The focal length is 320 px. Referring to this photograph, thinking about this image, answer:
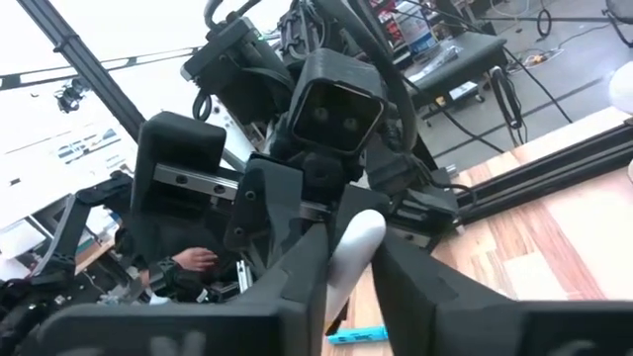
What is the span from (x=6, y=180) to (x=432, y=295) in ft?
18.223

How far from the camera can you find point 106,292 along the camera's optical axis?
118.35 inches

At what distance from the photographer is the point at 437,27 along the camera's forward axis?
1209 mm

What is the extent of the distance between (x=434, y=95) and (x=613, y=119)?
1.425 feet

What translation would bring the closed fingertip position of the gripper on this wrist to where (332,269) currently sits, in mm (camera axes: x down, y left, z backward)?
(8, 6, 15)

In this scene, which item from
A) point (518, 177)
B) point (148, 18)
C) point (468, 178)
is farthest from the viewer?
point (148, 18)

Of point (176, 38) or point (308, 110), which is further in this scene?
point (176, 38)

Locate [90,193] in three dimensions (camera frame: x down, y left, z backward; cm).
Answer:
(3.0, 50.4, -70.7)

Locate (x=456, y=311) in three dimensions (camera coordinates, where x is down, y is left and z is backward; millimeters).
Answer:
(22, -23, -54)

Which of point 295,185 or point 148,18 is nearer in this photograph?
point 295,185

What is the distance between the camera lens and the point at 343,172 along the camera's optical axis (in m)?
0.206

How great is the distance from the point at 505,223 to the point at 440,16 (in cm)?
100.5

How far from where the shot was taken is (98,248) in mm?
2848

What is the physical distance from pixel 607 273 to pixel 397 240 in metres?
0.376

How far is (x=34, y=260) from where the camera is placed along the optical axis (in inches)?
99.01

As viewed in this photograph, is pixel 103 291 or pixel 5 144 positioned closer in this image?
pixel 103 291

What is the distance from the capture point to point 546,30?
3.499m

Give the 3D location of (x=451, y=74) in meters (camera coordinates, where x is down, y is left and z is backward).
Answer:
(-0.287, -0.366, -0.873)

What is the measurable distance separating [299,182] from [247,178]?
29 millimetres

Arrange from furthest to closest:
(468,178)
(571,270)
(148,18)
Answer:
(148,18), (468,178), (571,270)

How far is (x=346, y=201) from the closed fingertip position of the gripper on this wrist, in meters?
0.082

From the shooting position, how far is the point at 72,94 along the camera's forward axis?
4706 millimetres

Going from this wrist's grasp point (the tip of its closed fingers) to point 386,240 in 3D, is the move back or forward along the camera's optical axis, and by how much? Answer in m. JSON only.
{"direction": "back", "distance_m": 0.018}

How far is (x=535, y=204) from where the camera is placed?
469 millimetres

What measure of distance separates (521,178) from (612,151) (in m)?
0.114

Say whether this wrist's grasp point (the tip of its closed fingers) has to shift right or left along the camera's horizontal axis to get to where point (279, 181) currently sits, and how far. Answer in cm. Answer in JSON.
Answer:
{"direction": "left", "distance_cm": 3.1}

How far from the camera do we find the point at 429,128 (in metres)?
3.350
